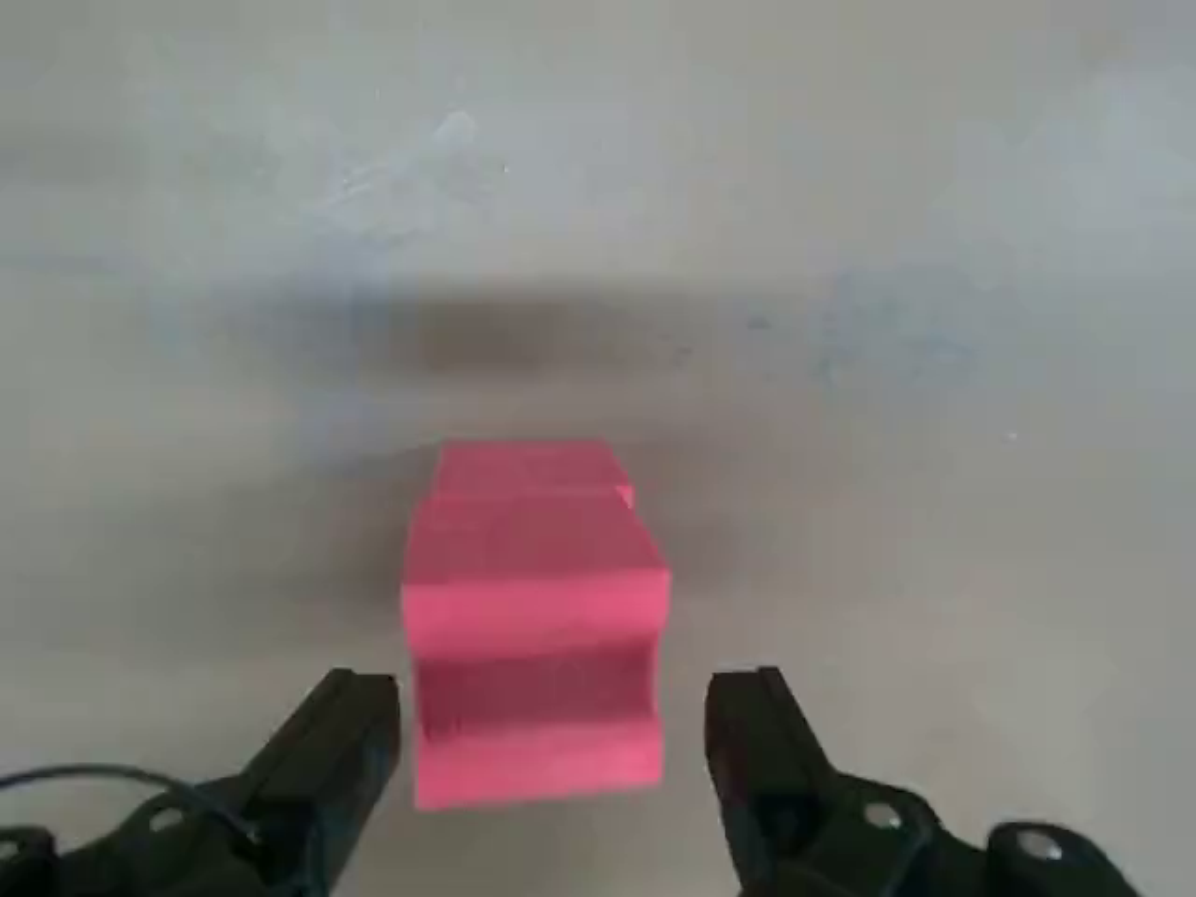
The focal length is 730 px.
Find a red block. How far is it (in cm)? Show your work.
Pixel: (496, 468)
Opposite edges: (439, 464), (624, 473)
Apparent size = sqrt((624 - 439)^2 + (473 - 464)^2) = 185 px
True size ≈ 6.2 cm
Distance = focal length * true size / apparent size = 730 * 6.2 / 185 = 24.5 cm
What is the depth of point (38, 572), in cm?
25.8
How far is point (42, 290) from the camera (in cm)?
23.6
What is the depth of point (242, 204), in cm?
24.0
